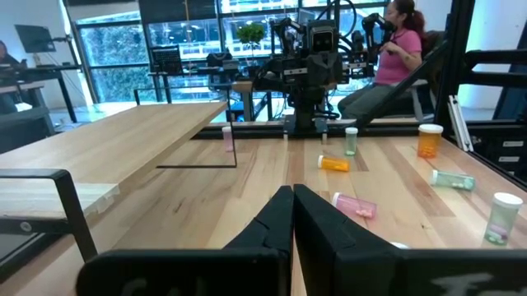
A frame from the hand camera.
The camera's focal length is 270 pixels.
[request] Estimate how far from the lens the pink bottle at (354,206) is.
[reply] Roughly 408 millimetres
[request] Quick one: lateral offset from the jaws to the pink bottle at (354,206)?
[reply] Right: 124 millimetres
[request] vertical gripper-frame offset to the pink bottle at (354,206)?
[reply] Down: 165 millimetres
